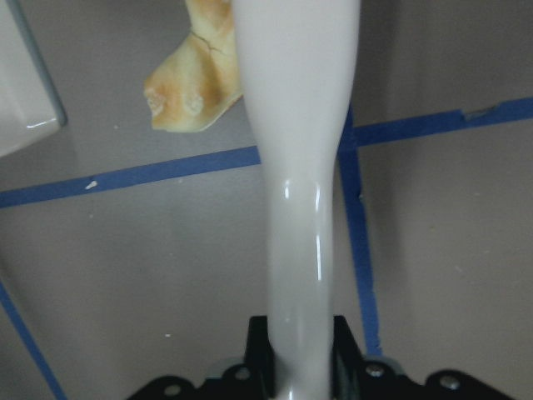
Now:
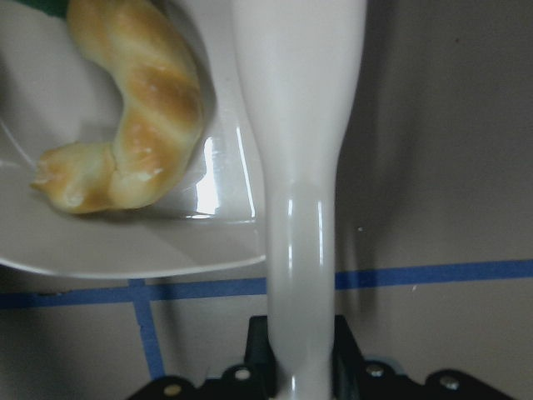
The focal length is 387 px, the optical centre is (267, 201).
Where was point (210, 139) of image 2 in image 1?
out of view
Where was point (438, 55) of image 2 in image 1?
out of view
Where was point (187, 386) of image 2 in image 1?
on the gripper
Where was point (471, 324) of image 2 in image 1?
[234, 216]
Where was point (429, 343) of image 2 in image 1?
[203, 237]
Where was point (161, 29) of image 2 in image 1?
out of view
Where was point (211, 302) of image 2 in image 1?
[6, 213]
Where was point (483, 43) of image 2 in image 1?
out of view
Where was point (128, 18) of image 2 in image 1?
out of view
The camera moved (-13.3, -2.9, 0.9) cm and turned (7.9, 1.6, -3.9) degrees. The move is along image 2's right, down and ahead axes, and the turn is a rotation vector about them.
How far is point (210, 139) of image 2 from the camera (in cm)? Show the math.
Same point in image 1: out of view, so can't triangulate
Estimated depth ≈ 19.0 cm
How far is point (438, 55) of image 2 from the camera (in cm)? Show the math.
Same point in image 1: out of view, so can't triangulate
Estimated depth ≈ 16.9 cm
